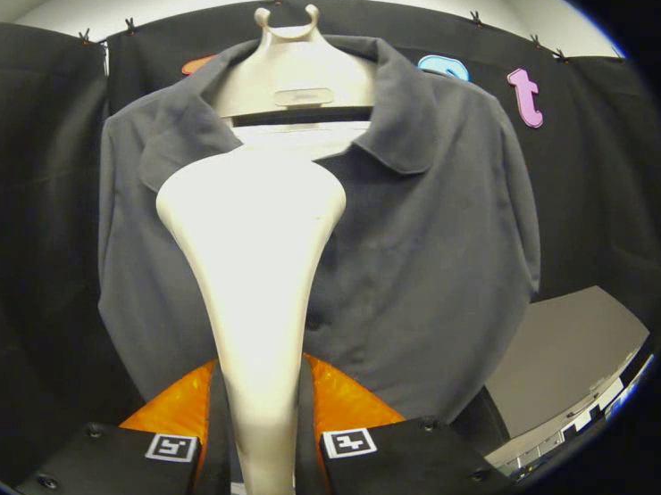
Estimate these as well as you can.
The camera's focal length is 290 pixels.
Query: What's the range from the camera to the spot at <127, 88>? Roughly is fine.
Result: Approximately 624 mm.
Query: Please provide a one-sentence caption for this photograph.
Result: A robotic gripper holds a pale handheld device in front of a grey collared garment on a hanger.
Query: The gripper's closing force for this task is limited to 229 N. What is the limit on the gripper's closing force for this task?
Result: The gripper's closing force is limited to 229 N.
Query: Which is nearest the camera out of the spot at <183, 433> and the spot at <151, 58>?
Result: Should be the spot at <183, 433>.
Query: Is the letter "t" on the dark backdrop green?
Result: No, the letter "t" on the dark backdrop is pinkish-purple rather than green.
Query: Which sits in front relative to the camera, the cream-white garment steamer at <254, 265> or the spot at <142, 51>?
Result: The cream-white garment steamer at <254, 265>.
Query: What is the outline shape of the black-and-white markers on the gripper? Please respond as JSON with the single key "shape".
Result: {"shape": "square"}
